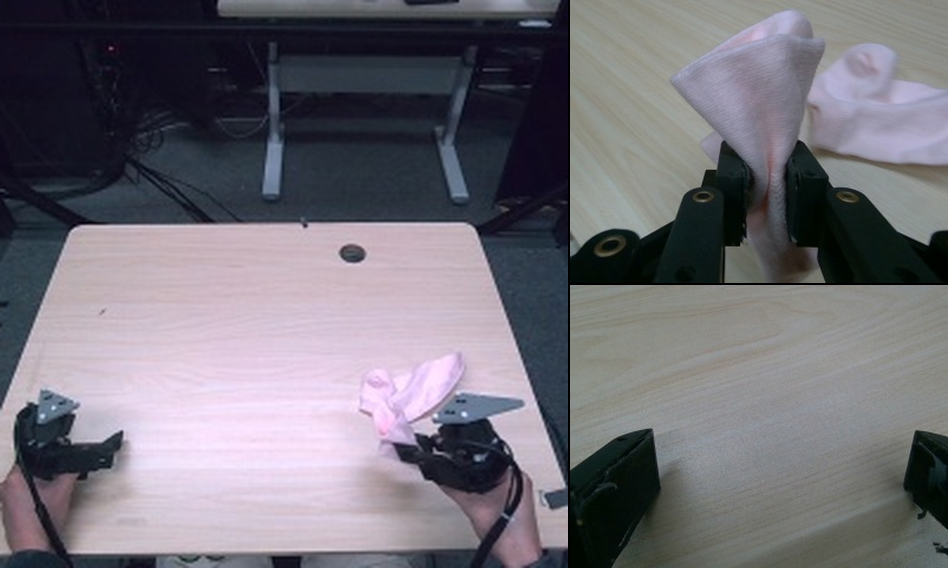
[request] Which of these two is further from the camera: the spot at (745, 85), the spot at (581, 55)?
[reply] The spot at (581, 55)
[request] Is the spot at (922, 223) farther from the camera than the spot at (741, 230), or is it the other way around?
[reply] The spot at (922, 223)
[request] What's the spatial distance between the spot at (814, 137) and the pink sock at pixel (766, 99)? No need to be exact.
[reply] About 12 centimeters
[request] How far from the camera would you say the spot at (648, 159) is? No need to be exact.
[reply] About 19 centimeters
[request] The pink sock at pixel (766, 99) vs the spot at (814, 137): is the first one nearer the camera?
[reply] Yes
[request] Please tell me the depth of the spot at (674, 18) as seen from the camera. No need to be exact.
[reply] About 27 centimeters
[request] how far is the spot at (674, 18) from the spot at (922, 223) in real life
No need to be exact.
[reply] About 28 centimeters
